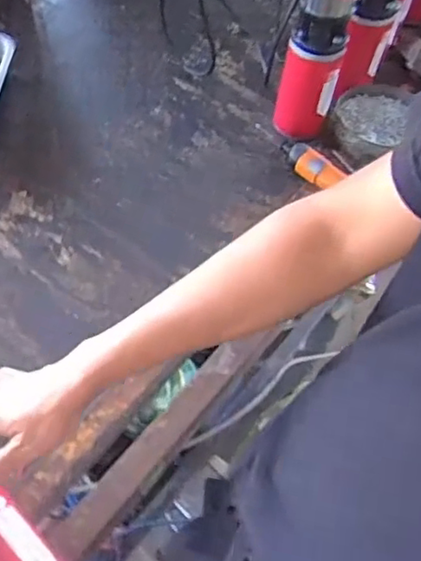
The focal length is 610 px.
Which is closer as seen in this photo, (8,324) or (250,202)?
(8,324)

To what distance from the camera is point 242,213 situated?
0.890 m

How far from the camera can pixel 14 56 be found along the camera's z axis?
1000 mm

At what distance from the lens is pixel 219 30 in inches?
45.56

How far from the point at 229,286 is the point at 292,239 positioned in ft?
0.207

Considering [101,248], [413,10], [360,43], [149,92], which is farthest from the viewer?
[413,10]

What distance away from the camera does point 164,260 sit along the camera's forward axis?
2.721 ft

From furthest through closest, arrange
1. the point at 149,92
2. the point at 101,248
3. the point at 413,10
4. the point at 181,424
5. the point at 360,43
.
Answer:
the point at 413,10 > the point at 149,92 > the point at 360,43 > the point at 101,248 > the point at 181,424

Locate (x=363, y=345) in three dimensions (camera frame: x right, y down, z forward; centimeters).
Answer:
(10.9, 4.5, 46.8)

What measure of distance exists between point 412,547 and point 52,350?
507mm

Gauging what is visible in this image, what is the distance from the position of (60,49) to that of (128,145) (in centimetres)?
25.9

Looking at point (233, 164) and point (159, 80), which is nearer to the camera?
point (233, 164)

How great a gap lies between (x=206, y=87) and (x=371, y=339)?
0.701 m

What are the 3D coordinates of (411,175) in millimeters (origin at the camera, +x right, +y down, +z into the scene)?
(132, -71, 416)

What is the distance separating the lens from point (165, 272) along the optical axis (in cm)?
82.1

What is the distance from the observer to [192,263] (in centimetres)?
83.8

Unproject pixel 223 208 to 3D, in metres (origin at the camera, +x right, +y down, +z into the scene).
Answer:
(0.019, -0.107, 0.896)

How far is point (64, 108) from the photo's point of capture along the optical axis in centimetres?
95.3

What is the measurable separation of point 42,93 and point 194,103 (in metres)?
0.258

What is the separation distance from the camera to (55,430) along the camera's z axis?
529mm

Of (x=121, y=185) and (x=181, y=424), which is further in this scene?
(x=121, y=185)

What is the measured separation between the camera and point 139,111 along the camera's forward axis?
991mm

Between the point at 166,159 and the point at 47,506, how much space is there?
1.709 ft
